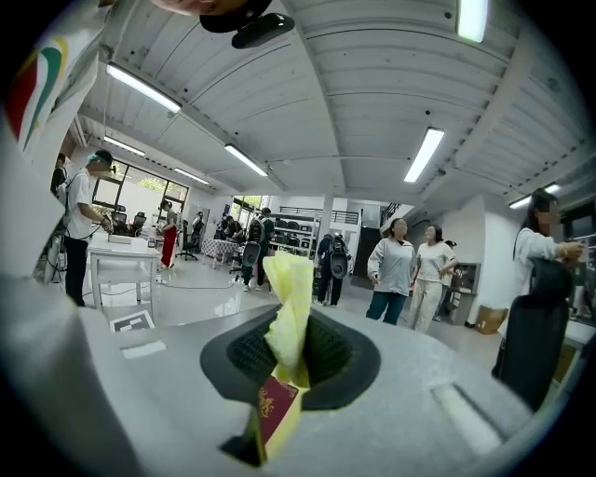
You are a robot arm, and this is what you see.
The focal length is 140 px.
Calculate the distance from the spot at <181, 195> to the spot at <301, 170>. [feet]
15.2 feet
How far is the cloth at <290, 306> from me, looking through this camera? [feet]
0.3 feet
